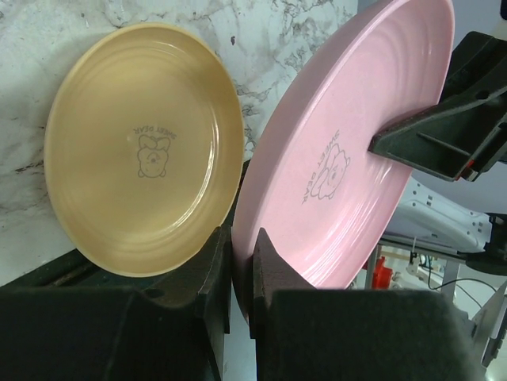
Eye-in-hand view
In which direction, left or right, would the plain yellow plate near (143, 147) travel across the frame if it were brought toward the middle? right
Swinging the camera left or right would put the plain yellow plate near (143, 147) farther from the centre of view. Which is it? right
